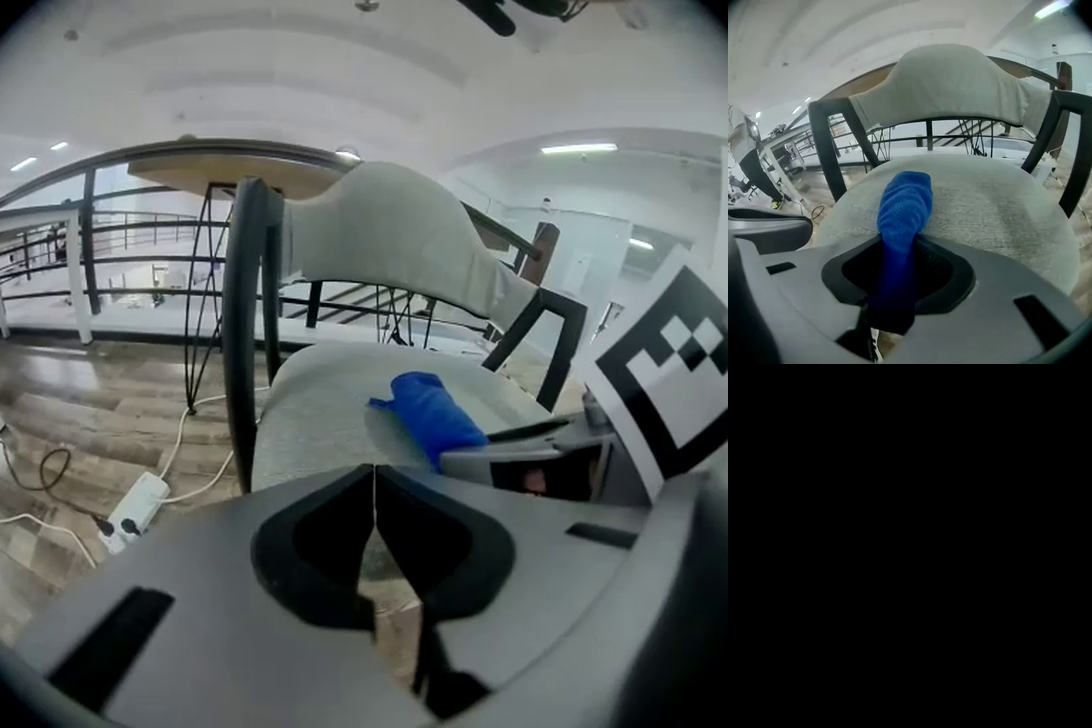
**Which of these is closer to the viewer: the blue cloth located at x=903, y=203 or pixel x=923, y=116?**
The blue cloth located at x=903, y=203.

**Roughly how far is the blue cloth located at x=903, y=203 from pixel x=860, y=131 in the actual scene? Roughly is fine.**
24 cm.

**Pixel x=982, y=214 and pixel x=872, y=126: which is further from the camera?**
Pixel x=872, y=126.

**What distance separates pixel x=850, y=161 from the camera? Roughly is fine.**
132 cm.

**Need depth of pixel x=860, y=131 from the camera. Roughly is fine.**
25 cm.

